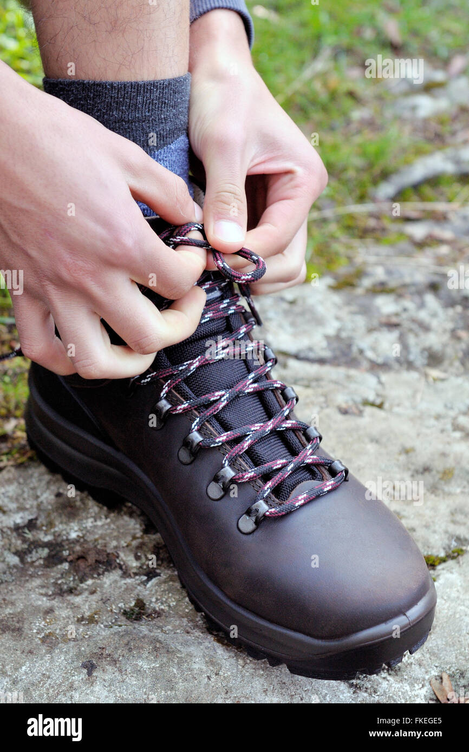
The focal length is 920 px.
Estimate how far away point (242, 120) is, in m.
0.515
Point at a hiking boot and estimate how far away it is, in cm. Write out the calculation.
Pixel: (244, 493)
Endpoints: (37, 365), (395, 663)
Apparent size = sqrt((395 - 37)**2 + (663 - 365)**2) = 466 px
Physical size ~ 24.6 cm
Distance from the camera = focal length * physical size / apparent size = 920 * 24.6 / 466 = 48.6 cm
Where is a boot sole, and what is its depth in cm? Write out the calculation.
Pixel: (200, 589)
Endpoints: (25, 417), (377, 673)
Apparent size = sqrt((377 - 25)**2 + (673 - 417)**2) = 435 px
Physical size ~ 22.9 cm
Distance from the camera = focal length * physical size / apparent size = 920 * 22.9 / 435 = 48.4 cm
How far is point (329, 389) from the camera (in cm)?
67.1
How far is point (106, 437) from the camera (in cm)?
54.3
